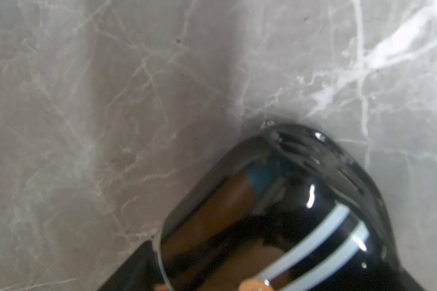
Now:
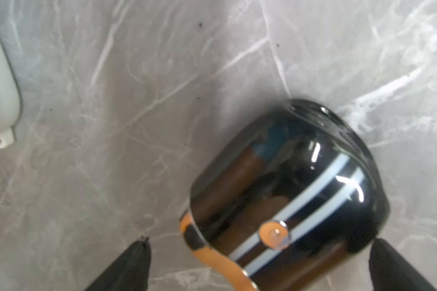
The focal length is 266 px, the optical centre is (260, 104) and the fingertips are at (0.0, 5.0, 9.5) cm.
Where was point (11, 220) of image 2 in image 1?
out of view
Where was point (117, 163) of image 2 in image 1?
[85, 74]
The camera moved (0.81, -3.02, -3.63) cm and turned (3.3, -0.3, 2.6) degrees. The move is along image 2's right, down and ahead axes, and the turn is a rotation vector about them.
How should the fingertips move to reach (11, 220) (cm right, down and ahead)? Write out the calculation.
Match in image 1: out of view, so can't triangulate
Estimated depth ≈ 17.8 cm
Right of the camera ≈ -16.7 cm
Down from the camera ≈ 7.3 cm
Offset = (right, down, depth) − fingertips = (-16.7, 7.3, 17.8) − (0.0, 5.0, 9.5) = (-16.7, 2.3, 8.3) cm
Would closing now pinch that exact spot? no
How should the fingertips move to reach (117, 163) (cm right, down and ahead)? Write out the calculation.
Match in image 1: (85, 74)
Lens distortion: small, but non-square pixels can throw off triangulation
Estimated depth ≈ 13.6 cm
Right of the camera ≈ -7.3 cm
Down from the camera ≈ 2.8 cm
Offset = (right, down, depth) − fingertips = (-7.3, 2.8, 13.6) − (0.0, 5.0, 9.5) = (-7.3, -2.2, 4.1) cm
Would closing now pinch that exact spot? no
